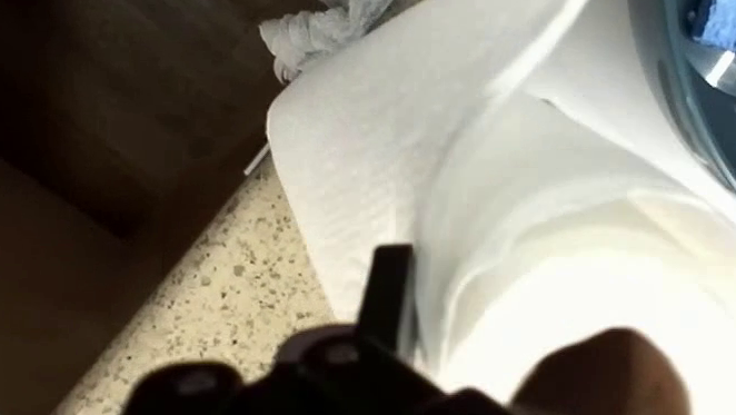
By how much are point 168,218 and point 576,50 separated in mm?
876

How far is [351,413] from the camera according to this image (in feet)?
0.344

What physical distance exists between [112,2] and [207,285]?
85.9 centimetres

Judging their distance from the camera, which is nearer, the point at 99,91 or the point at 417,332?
the point at 417,332

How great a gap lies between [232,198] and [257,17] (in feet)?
2.763

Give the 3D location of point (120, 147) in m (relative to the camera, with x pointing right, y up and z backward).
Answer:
(-0.339, 0.084, -1.201)

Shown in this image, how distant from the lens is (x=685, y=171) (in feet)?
1.487

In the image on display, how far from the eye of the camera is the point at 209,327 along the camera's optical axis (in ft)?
1.390

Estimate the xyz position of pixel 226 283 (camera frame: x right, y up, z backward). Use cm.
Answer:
(-6.9, -3.8, -42.2)

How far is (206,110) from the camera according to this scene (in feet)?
4.005

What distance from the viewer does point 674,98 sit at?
32.0 cm

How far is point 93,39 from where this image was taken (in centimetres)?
117.3

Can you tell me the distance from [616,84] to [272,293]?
0.218 meters

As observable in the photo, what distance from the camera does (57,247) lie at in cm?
87.4

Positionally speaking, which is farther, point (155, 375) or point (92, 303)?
point (92, 303)

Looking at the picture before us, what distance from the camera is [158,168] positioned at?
1.216 m

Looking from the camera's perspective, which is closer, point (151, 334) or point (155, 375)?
point (155, 375)
